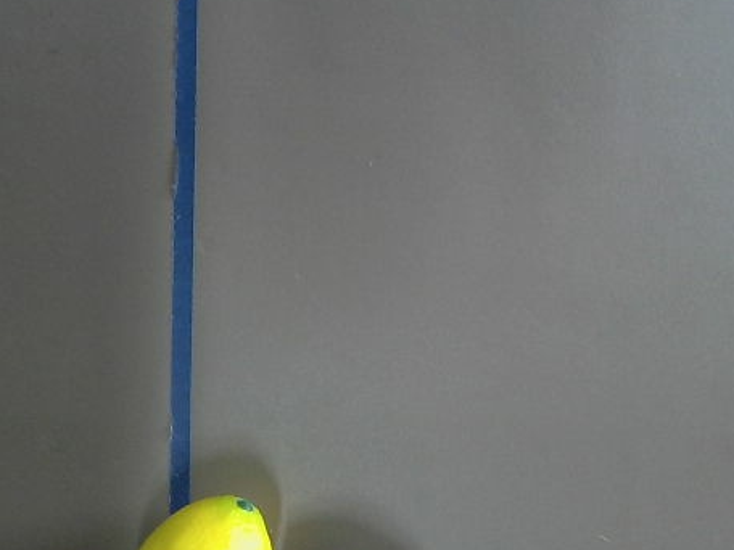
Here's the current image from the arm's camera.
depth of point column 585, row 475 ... 384 mm
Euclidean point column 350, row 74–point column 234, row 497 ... 208 mm
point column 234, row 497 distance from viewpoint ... 359 mm
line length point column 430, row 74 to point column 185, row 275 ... 154 mm
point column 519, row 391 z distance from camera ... 377 mm
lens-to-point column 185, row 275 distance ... 366 mm
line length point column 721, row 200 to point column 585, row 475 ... 155 mm
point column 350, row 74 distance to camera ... 354 mm
